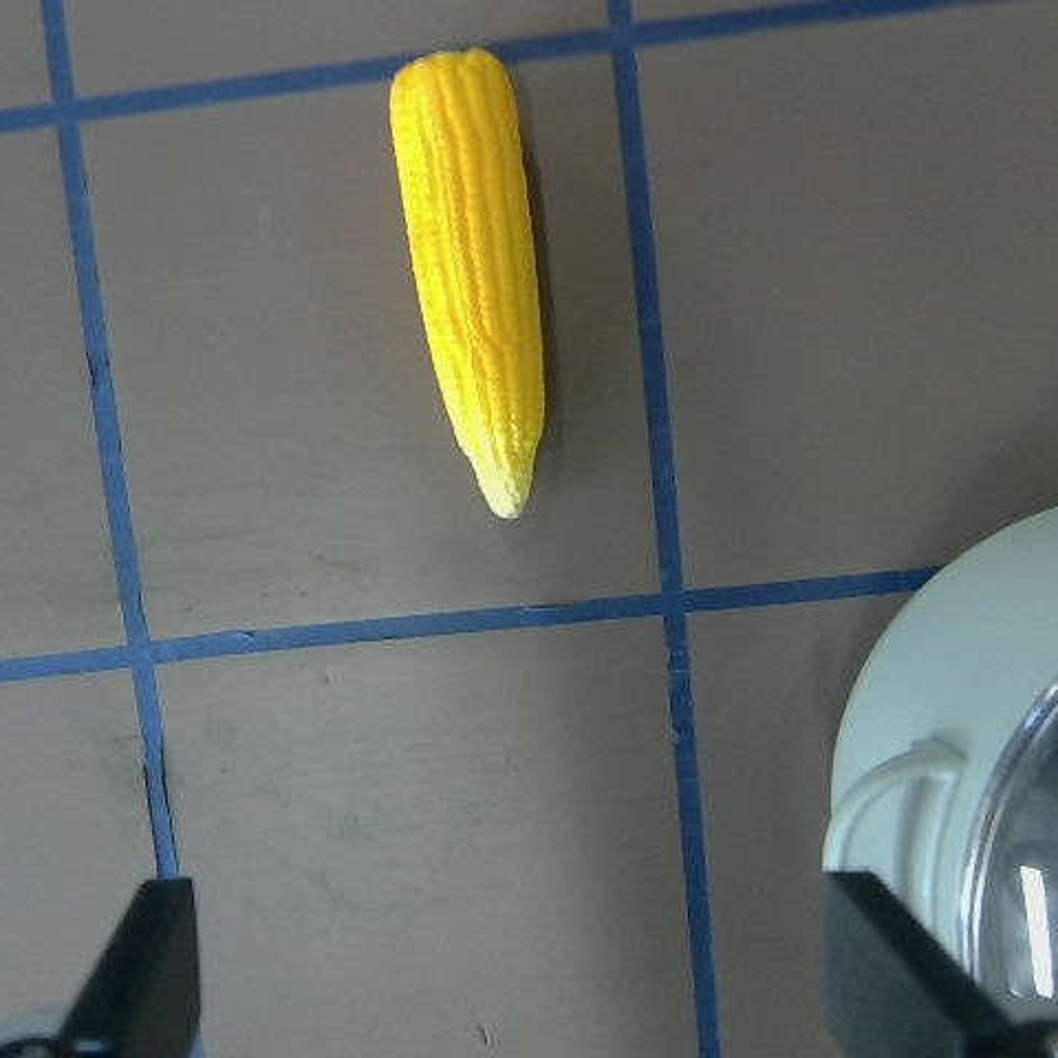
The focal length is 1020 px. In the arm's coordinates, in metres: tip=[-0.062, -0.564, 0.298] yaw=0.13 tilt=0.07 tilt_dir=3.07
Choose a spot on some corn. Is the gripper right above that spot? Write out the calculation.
Corn: at (450, 100)
Where the gripper would land: (494, 601)
Gap right in the image ~ -0.018 m
Gap up in the image ~ 0.204 m
Image right, in the arm's axes = (cos(yaw), sin(yaw)) = (cos(0.13), sin(0.13)) = (0.992, 0.130)
Image up, in the arm's axes = (-sin(yaw), cos(yaw)) = (-0.130, 0.992)
Move = gap right * image right + gap up * image up = -0.018 * (0.992, 0.130) + 0.204 * (-0.130, 0.992) = (-0.044, 0.200) m
Goal = tip + move = (-0.062, -0.564) + (-0.044, 0.200) = (-0.106, -0.364) m
Distance to move = sqrt((-0.044)**2 + 0.200**2) = 0.205 m
Lined up (within 0.02 m)? 0.205 >= 0.02, so no
